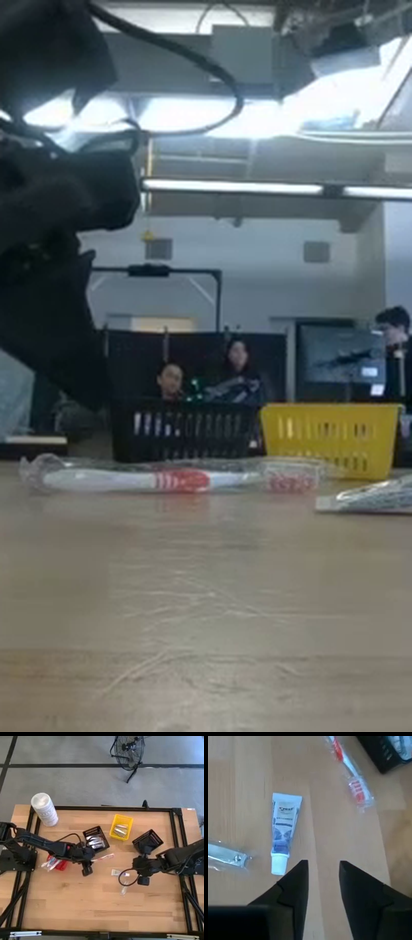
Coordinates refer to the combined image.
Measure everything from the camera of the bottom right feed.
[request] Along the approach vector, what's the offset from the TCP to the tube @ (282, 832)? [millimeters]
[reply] 100 millimeters
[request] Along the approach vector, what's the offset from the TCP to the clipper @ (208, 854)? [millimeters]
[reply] 83 millimeters
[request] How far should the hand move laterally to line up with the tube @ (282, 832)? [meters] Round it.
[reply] 0.04 meters to the left
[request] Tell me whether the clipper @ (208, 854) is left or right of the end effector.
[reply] Left
